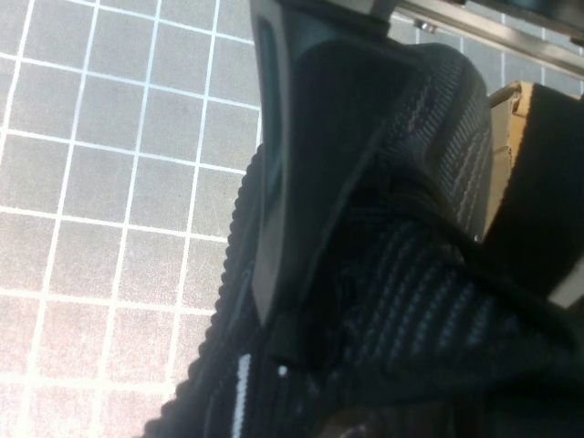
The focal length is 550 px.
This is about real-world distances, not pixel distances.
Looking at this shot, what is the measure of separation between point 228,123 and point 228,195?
0.167 ft

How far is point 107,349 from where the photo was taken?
0.33 metres

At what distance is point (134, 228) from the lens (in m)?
0.35

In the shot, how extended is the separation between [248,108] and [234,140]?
0.086 ft

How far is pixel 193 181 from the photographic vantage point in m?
0.36

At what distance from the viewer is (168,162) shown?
36.1 cm

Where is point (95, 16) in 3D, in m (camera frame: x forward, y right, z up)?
(0.364, -0.124, 0.137)

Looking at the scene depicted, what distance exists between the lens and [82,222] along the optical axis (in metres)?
0.34

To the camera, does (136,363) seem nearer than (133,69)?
Yes

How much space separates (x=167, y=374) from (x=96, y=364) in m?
0.04

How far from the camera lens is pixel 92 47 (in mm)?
359

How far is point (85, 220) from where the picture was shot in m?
0.34

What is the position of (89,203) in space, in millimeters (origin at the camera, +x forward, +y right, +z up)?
(342, -120, 13)

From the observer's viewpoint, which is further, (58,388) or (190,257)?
(190,257)

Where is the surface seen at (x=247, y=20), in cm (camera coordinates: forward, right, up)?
(39.6, -2.6, 14.7)

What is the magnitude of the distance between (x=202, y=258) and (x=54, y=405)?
119 mm

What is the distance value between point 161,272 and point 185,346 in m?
0.05

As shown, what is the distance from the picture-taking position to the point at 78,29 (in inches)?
14.13

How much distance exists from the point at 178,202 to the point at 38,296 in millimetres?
100

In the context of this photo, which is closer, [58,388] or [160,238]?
[58,388]

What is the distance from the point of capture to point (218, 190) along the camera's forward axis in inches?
14.47
